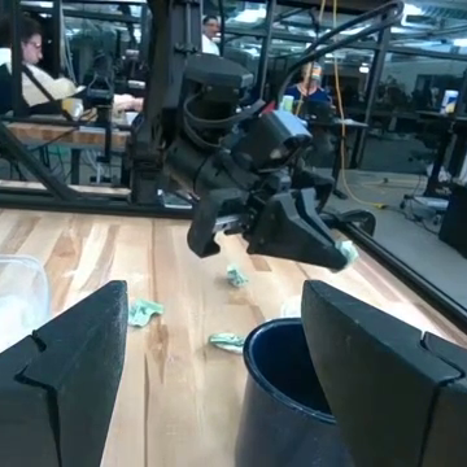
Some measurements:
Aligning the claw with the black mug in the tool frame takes 0.036 m to the right and 0.095 m down.
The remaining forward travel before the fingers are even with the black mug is 0.047 m.
